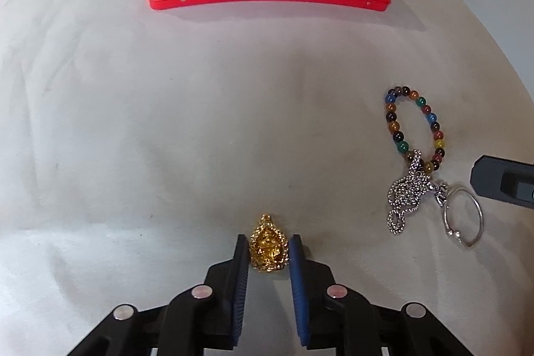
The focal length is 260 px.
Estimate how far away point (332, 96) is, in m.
0.166
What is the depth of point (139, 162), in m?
0.132
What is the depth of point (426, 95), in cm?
18.3
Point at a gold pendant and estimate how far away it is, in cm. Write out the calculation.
Location: (267, 251)
Endpoints: (267, 214), (269, 272)
Size in pixels = √((269 - 267)² + (272 - 214)²) = 58 px
True size ≈ 2.9 cm
Distance from the camera = focal length × true size / size in pixels = 260 × 2.9 / 58 = 13.0 cm
